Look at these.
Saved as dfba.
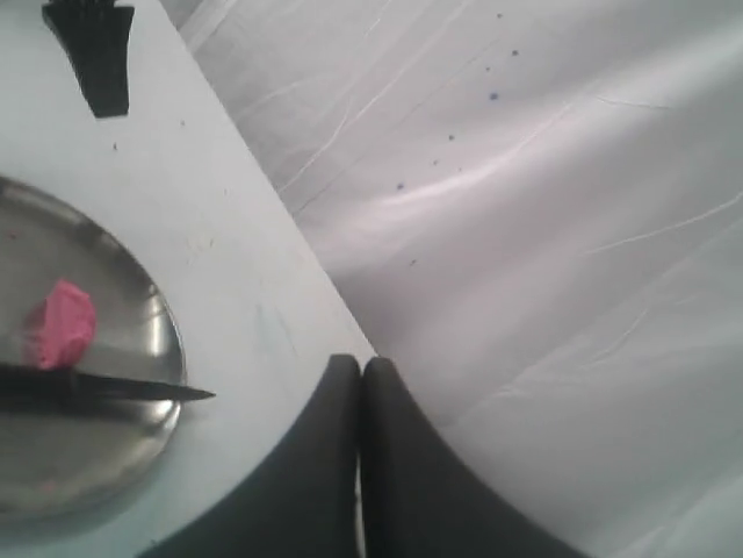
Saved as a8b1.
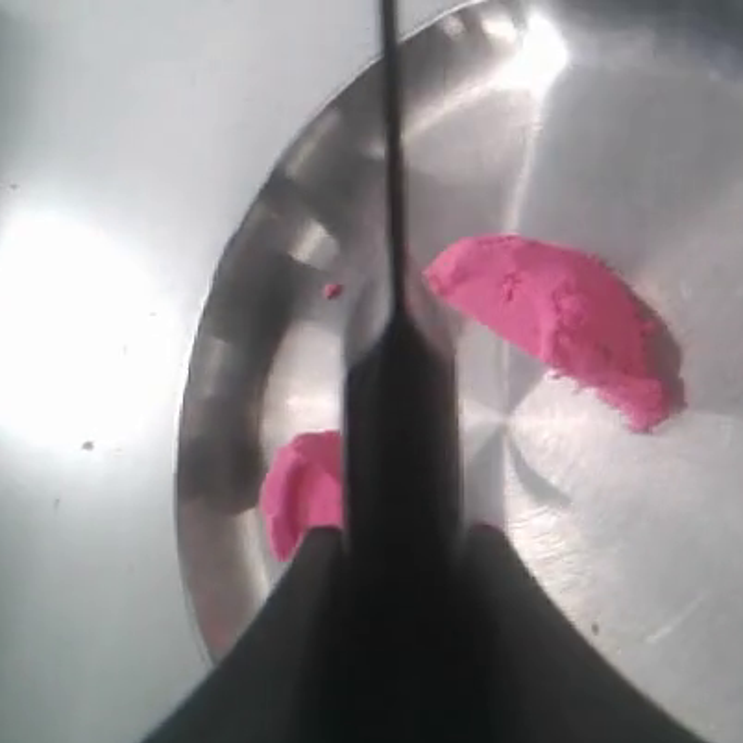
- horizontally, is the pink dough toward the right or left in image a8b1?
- right
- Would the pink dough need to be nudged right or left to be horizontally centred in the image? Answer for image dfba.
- right
